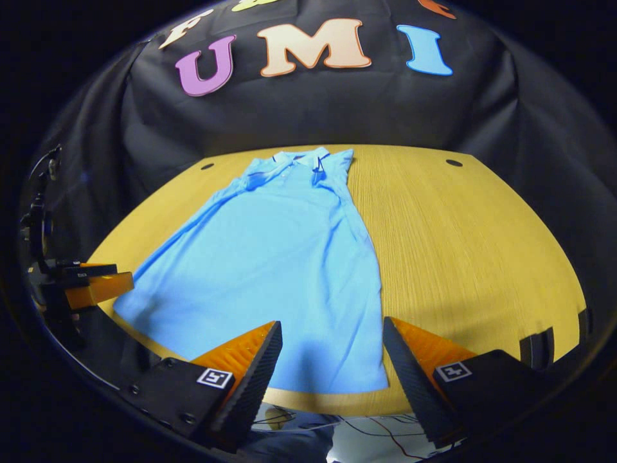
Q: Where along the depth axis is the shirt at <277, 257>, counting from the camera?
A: 27.2 centimeters.
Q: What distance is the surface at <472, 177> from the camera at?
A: 39.2 centimeters.
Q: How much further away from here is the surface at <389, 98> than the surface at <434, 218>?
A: 21.2 centimeters.
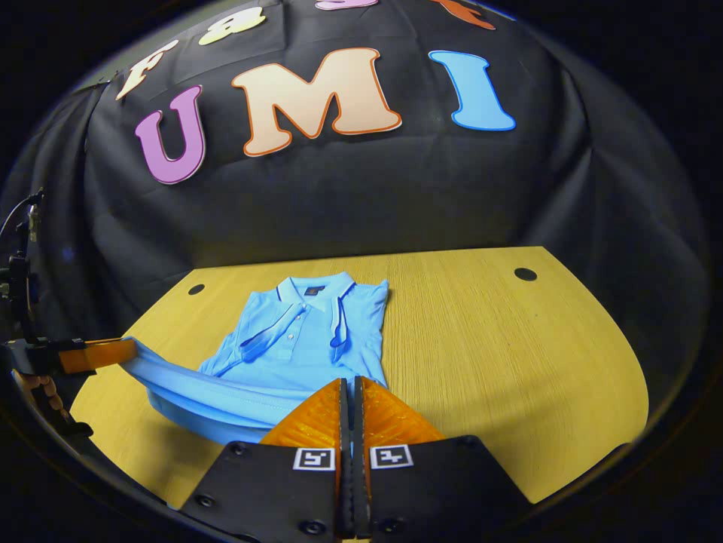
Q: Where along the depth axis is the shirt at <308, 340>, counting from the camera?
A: 35.9 centimeters.
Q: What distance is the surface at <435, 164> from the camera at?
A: 46.8 centimeters.
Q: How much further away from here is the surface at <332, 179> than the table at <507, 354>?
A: 22.3 centimeters.
